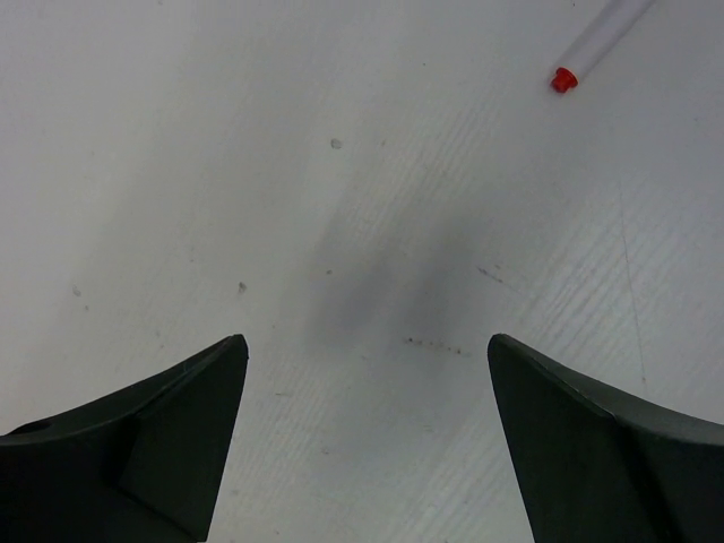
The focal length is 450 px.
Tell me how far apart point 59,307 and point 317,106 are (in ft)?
0.514

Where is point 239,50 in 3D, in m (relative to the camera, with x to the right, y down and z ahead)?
(-0.058, -0.100, 0.193)

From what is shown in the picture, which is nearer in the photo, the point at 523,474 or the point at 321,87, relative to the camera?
the point at 523,474

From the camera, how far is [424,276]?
190 mm

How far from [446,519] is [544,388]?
0.387 feet

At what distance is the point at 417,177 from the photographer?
18.7 centimetres

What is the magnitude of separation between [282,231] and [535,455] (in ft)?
0.437

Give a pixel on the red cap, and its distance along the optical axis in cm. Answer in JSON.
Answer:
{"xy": [562, 79], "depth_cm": 17.0}

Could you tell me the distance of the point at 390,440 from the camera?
19.7cm

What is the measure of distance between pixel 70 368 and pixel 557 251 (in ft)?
0.761

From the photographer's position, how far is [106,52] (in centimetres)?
20.0

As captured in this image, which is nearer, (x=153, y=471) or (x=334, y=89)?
(x=153, y=471)

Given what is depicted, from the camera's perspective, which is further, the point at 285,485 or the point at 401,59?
the point at 285,485

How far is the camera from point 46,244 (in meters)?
0.211

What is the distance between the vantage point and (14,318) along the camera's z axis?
21.7 cm

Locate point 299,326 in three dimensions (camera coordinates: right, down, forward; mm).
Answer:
(-32, 21, 198)

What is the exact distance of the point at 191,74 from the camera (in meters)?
0.196

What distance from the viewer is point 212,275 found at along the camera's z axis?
20.2 centimetres
